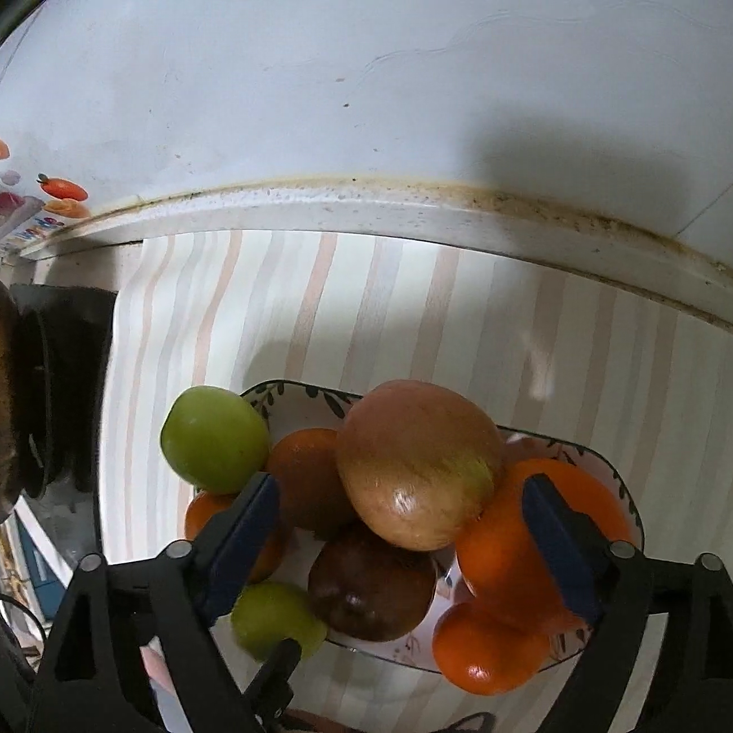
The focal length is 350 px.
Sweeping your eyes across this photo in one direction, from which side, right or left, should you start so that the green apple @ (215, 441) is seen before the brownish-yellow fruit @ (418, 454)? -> left
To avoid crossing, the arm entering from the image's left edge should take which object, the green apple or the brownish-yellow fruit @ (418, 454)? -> the green apple
